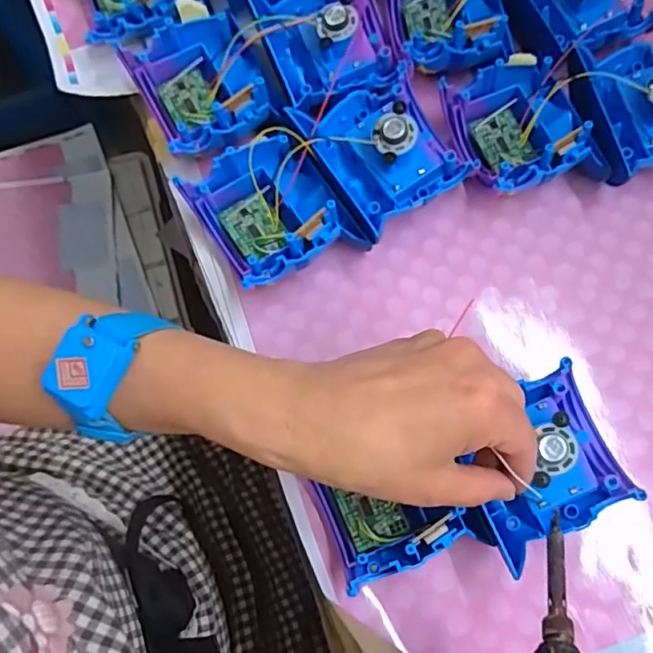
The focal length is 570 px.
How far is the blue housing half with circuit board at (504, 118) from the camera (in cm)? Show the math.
Endpoints: (455, 143), (571, 103)
Actual span ≈ 7.8 cm
Span in pixels = √((571 - 455)² + (143 - 103)²) = 123 px
Distance from the camera = focal length × actual span / span in pixels = 570 × 7.8 / 123 = 36.1 cm
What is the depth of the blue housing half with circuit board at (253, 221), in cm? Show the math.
Endpoints: (227, 148), (307, 264)
Actual span ≈ 8.4 cm
Span in pixels = √((307 - 227)² + (264 - 148)²) = 141 px
Distance from the camera = focal length × actual span / span in pixels = 570 × 8.4 / 141 = 34.0 cm
